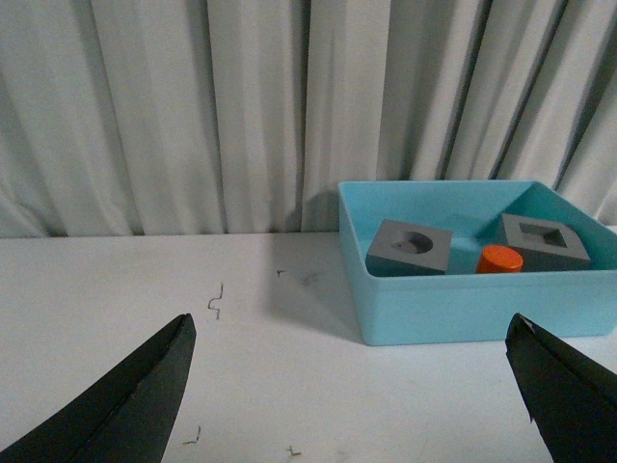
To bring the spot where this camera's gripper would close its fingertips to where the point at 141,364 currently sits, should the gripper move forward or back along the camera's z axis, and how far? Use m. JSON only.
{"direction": "back", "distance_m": 0.024}

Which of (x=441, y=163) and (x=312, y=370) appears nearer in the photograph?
(x=312, y=370)

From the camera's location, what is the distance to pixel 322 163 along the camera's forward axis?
56.0 centimetres

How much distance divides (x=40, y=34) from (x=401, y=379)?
56.0 centimetres

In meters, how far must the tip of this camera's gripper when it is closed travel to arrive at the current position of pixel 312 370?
0.33

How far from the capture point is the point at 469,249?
0.61m

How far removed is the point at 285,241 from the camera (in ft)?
2.04

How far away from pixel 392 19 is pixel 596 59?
0.29m

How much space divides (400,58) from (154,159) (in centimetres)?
36.6

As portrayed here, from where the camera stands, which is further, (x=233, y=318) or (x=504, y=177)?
(x=504, y=177)

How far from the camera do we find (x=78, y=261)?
22.23 inches

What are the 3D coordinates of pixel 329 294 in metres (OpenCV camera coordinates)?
(0.027, 0.076, 0.509)

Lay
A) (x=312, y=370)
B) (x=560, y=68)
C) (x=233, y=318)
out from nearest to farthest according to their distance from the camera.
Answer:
1. (x=312, y=370)
2. (x=233, y=318)
3. (x=560, y=68)

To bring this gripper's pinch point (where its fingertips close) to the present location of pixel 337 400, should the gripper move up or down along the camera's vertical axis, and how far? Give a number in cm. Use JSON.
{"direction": "down", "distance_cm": 13.8}

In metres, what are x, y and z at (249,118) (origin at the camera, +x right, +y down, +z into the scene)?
(-0.080, -0.160, 0.517)

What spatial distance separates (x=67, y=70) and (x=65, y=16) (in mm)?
59

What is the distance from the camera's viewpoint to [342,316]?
1.555 ft

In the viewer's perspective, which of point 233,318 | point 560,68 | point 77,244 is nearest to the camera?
point 233,318

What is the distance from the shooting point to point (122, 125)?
0.52 m

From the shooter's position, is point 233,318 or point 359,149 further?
point 359,149

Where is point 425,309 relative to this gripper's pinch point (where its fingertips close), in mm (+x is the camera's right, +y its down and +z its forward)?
(112, 53, 295)

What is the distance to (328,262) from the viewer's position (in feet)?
1.88

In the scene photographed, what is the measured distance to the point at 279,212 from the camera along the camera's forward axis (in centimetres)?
62.4

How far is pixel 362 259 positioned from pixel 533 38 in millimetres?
372

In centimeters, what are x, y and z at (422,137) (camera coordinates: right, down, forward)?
(16.7, -14.6, 56.2)

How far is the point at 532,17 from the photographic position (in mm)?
470

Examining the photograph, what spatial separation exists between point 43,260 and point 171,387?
60.1 cm
